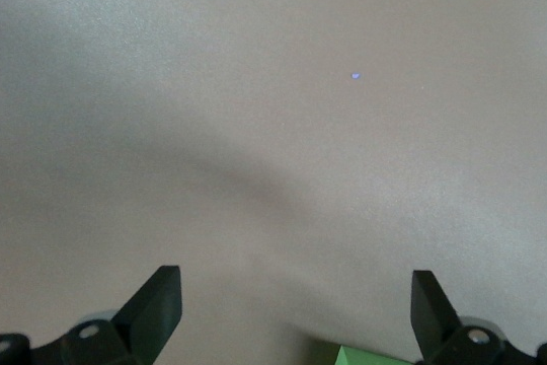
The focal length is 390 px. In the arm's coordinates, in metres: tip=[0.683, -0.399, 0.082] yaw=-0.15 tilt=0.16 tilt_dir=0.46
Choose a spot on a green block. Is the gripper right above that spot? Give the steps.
Green block: pixel (355, 364)
Going straight down, the gripper lands at: (287, 239)
Gap right in the picture ≈ 0.039 m
Gap up in the picture ≈ -0.074 m
Picture right, in the arm's axes = (cos(yaw), sin(yaw)) = (cos(-0.15), sin(-0.15)) = (0.989, -0.149)
Picture up, in the arm's axes = (-sin(yaw), cos(yaw)) = (0.149, 0.989)
Move = gap right × picture right + gap up × picture up = 0.039 × (0.989, -0.149) + (-0.074) × (0.149, 0.989) = (0.028, -0.079) m
Goal = tip + move = (0.683, -0.399) + (0.028, -0.079) = (0.711, -0.478) m
Distance to move = √(0.028² + (-0.079)²) = 0.084 m
Lined up (within 0.02 m)? 0.084 ≥ 0.02, so no
